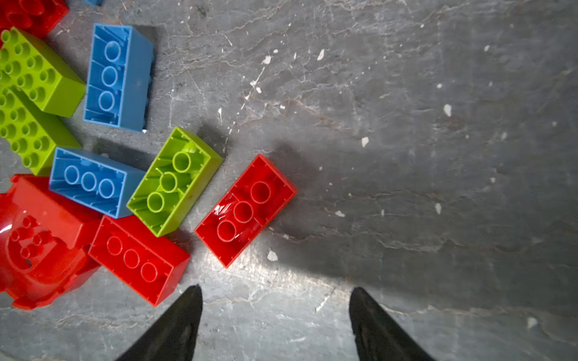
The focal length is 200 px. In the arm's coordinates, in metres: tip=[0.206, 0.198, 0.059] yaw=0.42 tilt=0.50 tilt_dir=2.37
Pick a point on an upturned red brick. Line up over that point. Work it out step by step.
Upturned red brick: pixel (245, 211)
Spot straight below the gripper: (289, 256)
Gap right in the image ≈ -0.026 m
Gap up in the image ≈ 0.032 m
Image right, in the arm's axes = (cos(yaw), sin(yaw)) = (cos(0.42), sin(0.42)) = (0.913, 0.408)
Image up, in the arm's axes = (-sin(yaw), cos(yaw)) = (-0.408, 0.913)
Move = gap right × image right + gap up × image up = -0.026 × (0.913, 0.408) + 0.032 × (-0.408, 0.913) = (-0.037, 0.019) m
Goal = tip + move = (0.206, 0.198) + (-0.037, 0.019) = (0.169, 0.217) m
Length of the move = √((-0.037)² + 0.019²) = 0.042 m
Lined up before the move (within 0.02 m)? 0.042 ≥ 0.02, so no
